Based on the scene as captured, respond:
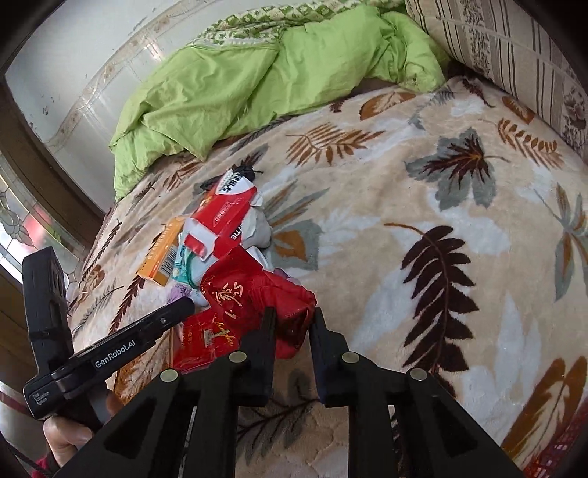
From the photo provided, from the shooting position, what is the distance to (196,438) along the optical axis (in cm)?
3.9

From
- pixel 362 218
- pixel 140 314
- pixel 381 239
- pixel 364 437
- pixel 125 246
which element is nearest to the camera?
pixel 364 437

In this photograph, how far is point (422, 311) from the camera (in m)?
0.133

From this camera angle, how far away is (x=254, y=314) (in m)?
0.128

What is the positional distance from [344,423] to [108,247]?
635 millimetres

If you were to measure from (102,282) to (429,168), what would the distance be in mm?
599

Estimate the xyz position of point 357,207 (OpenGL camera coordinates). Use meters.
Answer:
(0.068, 0.046, -0.217)

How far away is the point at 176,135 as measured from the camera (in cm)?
43.1

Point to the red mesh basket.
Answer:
(562, 448)

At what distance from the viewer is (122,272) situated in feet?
1.106

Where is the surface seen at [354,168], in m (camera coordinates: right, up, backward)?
(0.078, 0.104, -0.255)

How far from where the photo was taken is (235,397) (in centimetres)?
6.2

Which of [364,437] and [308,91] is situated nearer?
[364,437]

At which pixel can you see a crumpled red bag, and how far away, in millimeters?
[264,298], 119 millimeters

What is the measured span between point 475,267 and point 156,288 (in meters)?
0.357

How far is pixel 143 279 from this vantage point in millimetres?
295

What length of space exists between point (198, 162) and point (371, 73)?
486mm

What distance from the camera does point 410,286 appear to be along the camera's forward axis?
0.149 m

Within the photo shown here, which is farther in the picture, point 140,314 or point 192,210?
point 192,210
